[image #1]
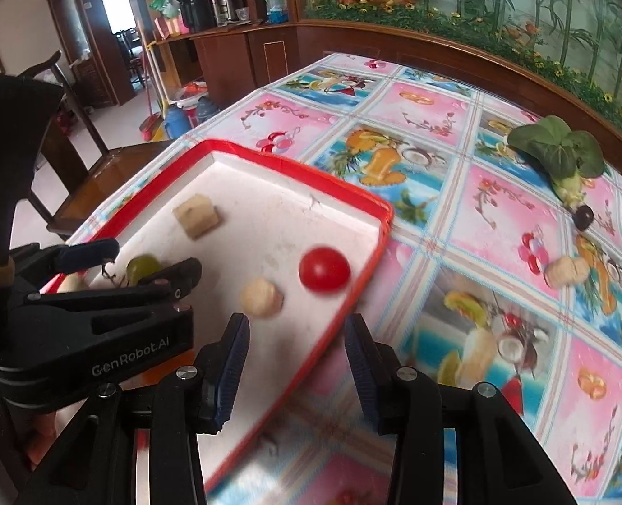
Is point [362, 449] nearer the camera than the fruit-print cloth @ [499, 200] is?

yes

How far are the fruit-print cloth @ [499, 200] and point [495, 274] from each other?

0.093 m

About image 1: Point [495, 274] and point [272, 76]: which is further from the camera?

point [272, 76]

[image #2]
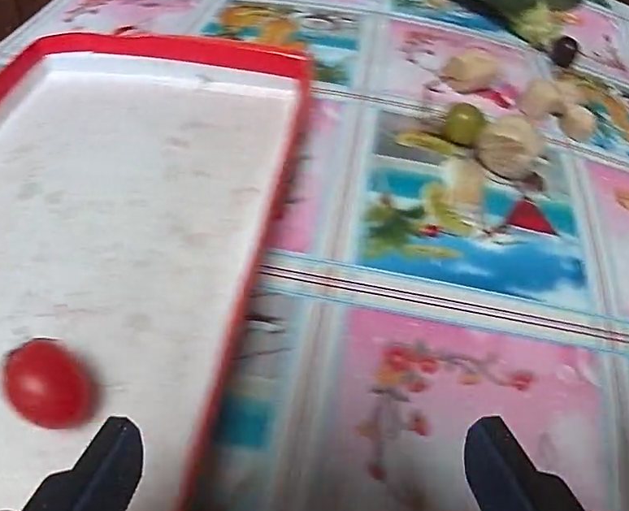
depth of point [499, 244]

0.242 m

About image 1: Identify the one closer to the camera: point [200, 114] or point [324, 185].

point [324, 185]

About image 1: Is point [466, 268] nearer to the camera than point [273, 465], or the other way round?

point [273, 465]

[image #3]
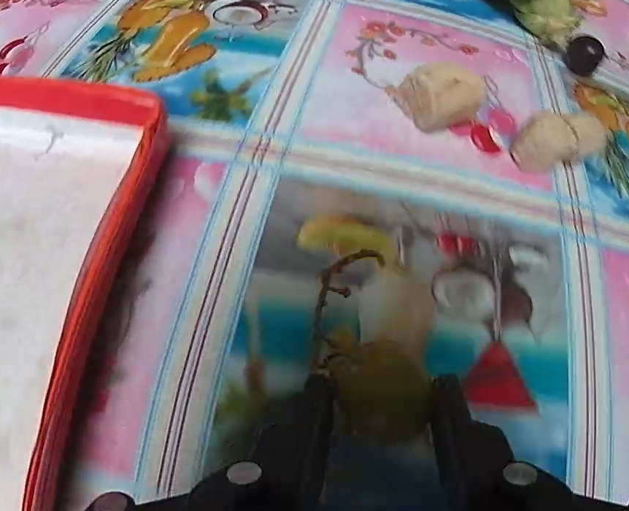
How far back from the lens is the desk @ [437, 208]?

0.175 m

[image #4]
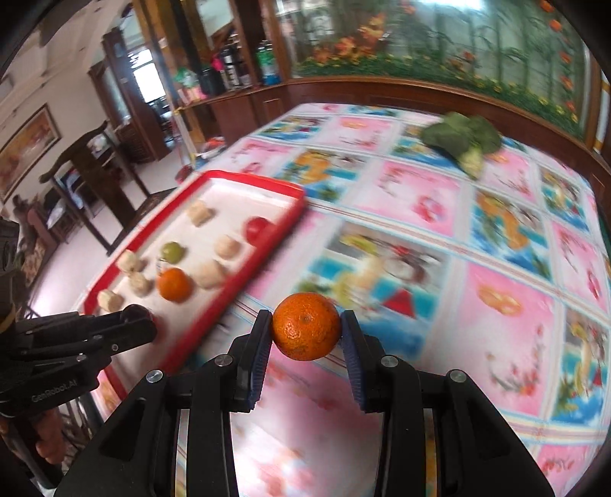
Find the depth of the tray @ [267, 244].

0.222 m

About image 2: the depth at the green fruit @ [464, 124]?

0.275 m

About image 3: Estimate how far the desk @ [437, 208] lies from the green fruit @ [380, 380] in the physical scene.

0.092 m

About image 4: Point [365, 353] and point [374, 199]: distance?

0.223 m

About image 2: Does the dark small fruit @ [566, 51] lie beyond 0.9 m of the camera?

no

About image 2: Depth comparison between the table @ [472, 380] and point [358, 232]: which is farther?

point [358, 232]

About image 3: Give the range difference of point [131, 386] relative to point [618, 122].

-0.089 m

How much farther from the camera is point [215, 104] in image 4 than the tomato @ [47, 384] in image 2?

1.165 m

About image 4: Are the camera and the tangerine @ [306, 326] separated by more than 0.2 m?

no

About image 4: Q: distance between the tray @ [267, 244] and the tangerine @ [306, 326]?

0.128 m

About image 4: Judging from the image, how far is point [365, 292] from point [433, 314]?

0.064 m

